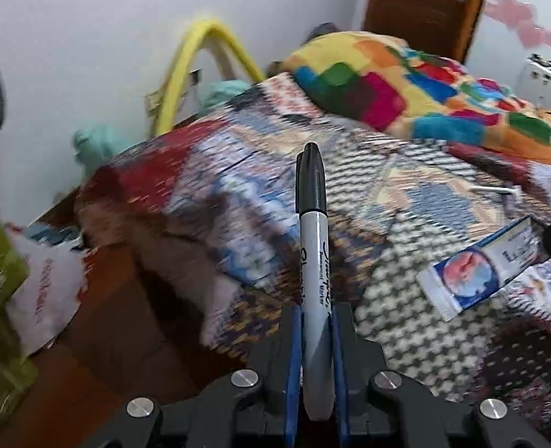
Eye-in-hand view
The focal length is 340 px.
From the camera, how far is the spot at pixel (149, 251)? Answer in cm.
About 53.4 cm.
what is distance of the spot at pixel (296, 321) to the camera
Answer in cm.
The depth is 10.9 cm.
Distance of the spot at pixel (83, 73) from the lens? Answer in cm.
Roughly 88.4 cm.
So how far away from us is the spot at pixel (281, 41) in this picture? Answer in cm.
It's about 183.0 cm away.
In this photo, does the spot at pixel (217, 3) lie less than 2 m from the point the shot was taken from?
yep
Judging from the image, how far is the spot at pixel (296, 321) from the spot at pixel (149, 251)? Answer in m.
approx 0.477 m
